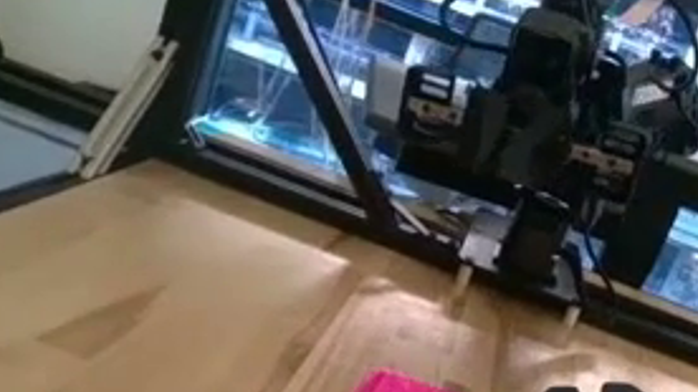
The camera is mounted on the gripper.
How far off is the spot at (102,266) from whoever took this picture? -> ~22.2 inches
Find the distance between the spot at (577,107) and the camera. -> ~24.2 inches
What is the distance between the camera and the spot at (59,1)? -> ~34.2 inches
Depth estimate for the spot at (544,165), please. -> ~22.8 inches
